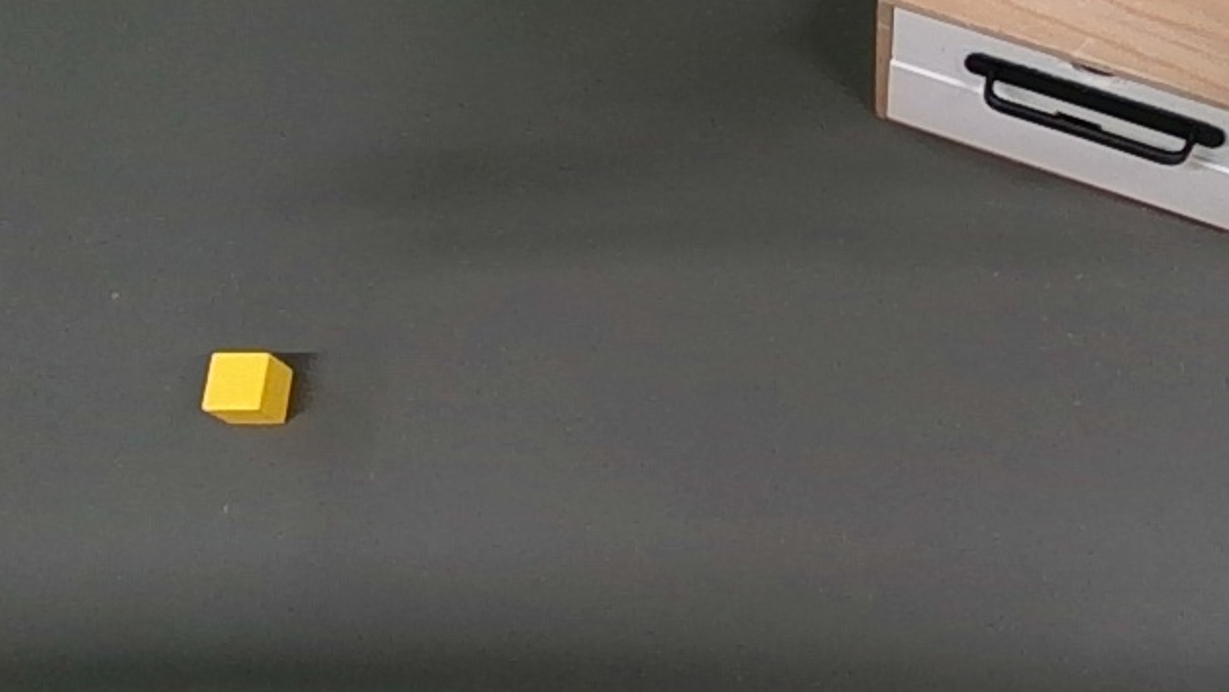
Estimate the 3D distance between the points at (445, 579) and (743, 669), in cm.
25.1
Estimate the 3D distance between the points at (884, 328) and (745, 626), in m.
0.27
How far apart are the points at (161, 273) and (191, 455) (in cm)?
17.3
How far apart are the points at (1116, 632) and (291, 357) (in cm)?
71.8
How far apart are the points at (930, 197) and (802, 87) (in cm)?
15.8
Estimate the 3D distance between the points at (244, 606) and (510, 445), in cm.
24.0
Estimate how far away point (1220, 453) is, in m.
1.04
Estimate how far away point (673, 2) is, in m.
1.21
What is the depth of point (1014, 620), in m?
1.00
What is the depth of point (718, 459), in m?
1.05
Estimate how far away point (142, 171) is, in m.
1.17
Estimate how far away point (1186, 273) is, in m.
1.09
